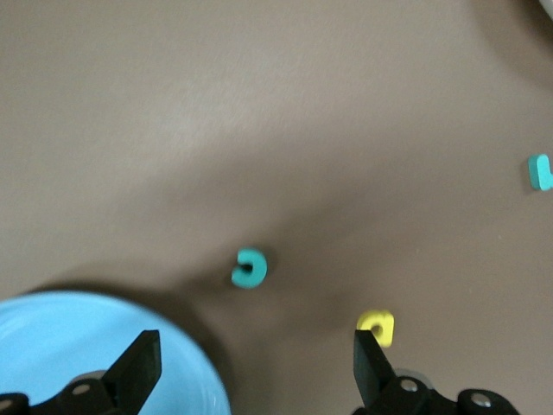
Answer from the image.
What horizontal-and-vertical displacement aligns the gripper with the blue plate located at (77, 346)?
Left by 12.4 centimeters; down by 3.2 centimeters.
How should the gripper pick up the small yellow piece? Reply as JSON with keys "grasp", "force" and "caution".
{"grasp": "pinch across its outer sides from above", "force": "light", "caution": "it lies close to the right finger, so back off and centre the gripper over it before lowering"}
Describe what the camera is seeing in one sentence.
A gripper's two black fingers are over a plain greyish-brown surface with a light blue round dish at the lower left and a few small teal and yellow letter- or number-like pieces scattered around.
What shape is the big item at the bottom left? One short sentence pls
It's round, with a smooth curved rim.
